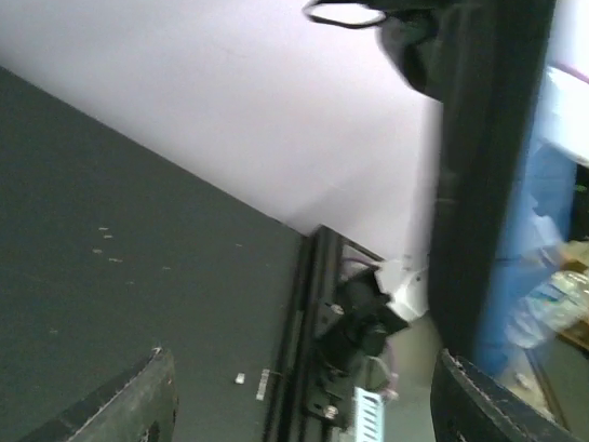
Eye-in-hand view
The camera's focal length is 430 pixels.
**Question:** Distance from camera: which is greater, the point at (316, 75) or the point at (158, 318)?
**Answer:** point at (316, 75)

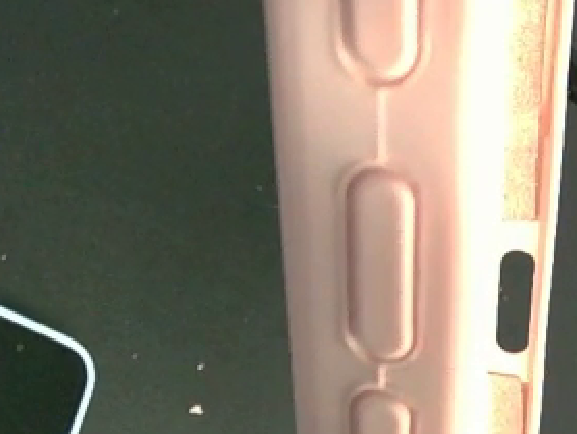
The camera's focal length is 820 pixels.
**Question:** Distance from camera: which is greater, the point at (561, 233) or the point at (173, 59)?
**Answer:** point at (561, 233)

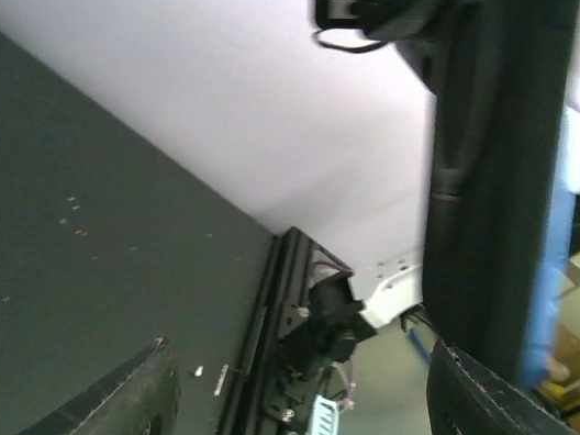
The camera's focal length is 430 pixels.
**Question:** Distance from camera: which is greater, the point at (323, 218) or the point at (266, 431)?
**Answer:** point at (323, 218)

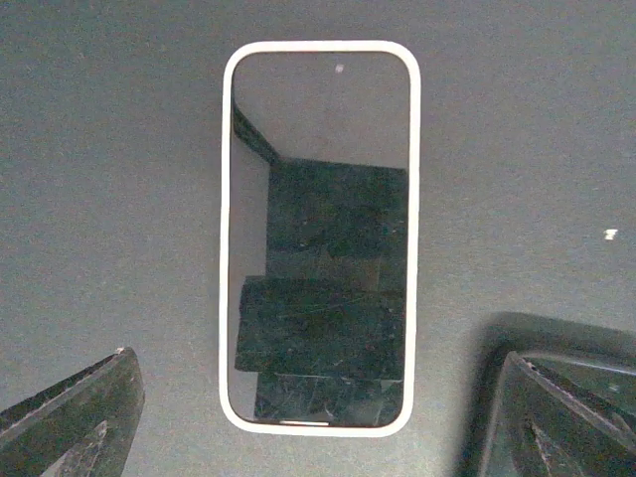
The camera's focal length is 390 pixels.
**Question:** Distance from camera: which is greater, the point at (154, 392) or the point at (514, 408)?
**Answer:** point at (154, 392)

